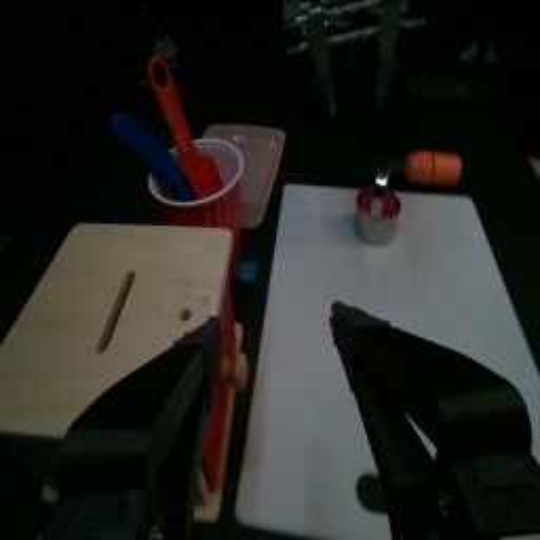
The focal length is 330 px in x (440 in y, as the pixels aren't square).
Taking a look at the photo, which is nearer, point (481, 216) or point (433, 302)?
point (433, 302)

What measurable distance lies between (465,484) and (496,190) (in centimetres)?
46.4

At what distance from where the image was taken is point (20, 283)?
40.4 cm

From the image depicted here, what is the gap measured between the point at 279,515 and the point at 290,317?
0.471ft

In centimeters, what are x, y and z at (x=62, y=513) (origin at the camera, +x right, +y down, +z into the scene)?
(-4.3, 3.8, 6.8)

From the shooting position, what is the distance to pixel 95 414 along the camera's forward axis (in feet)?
0.252

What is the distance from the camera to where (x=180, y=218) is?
30.8cm

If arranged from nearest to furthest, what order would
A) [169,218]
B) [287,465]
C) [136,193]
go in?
[287,465]
[169,218]
[136,193]

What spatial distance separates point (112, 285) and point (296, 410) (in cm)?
16.9

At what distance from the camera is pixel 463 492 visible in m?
0.067

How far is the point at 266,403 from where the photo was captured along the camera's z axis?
0.294 m

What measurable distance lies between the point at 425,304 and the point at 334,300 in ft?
0.305

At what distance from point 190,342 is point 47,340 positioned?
0.532ft

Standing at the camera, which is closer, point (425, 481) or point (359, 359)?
point (425, 481)

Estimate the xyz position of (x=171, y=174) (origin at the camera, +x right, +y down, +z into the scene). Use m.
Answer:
(-0.099, -0.074, 0.333)

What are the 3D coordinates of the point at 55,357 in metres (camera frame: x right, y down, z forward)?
(-0.138, 0.042, 0.211)

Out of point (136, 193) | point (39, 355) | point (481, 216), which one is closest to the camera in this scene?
point (39, 355)

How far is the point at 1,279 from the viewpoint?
409 mm

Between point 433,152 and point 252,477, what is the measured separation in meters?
0.389

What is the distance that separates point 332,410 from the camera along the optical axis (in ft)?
0.939

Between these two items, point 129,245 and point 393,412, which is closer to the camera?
point 393,412

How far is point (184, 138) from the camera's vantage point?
34.7 centimetres

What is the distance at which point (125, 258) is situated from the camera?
0.850 feet
